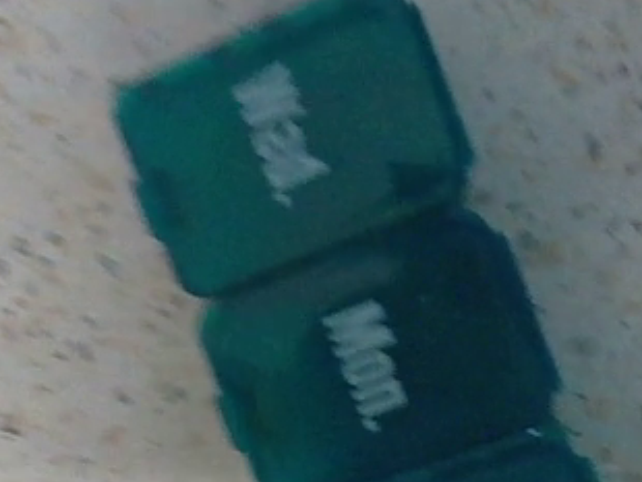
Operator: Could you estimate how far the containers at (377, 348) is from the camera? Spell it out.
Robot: Ten centimetres
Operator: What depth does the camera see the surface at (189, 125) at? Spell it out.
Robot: Ten centimetres
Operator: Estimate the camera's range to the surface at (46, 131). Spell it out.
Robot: Thirteen centimetres
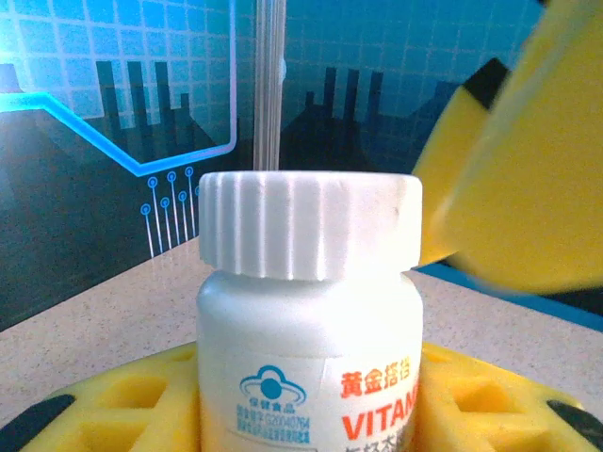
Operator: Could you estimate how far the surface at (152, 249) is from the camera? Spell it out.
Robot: Fifty-nine centimetres
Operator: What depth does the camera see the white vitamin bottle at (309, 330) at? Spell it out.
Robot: Five centimetres
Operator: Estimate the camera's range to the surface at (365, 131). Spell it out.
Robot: Sixty-five centimetres
